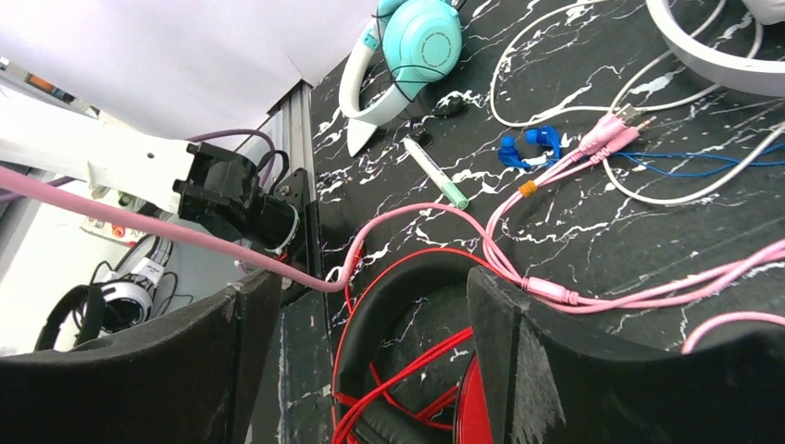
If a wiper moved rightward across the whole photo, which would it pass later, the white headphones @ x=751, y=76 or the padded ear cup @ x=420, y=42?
the white headphones

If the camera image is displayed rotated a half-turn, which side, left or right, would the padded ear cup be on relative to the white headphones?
right

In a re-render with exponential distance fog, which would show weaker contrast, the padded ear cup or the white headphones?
the padded ear cup

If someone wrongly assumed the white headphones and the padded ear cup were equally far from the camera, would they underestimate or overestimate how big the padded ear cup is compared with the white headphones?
underestimate

